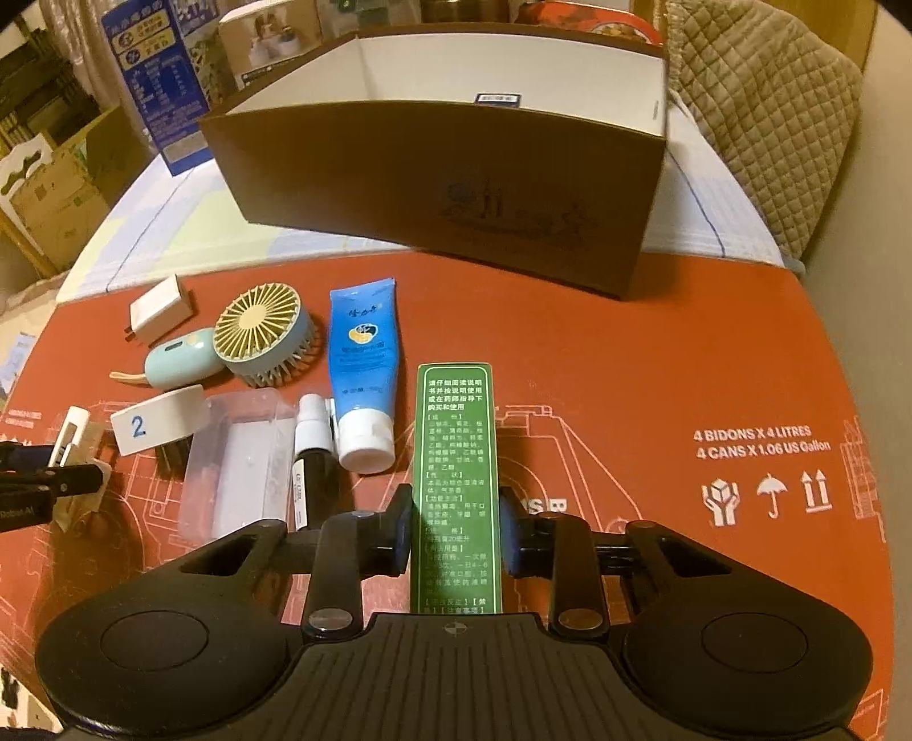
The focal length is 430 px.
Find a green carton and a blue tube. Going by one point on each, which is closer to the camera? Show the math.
Green carton: at (456, 467), depth ≈ 13.4 cm
Blue tube: at (362, 370), depth ≈ 23.1 cm
Comparison: 13.4 < 23.1
Closer: green carton
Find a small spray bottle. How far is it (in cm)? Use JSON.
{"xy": [310, 450], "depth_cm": 20.5}
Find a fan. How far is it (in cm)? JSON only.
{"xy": [250, 342], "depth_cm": 22.9}
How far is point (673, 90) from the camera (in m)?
0.420
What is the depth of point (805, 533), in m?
0.170
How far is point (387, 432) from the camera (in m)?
0.205
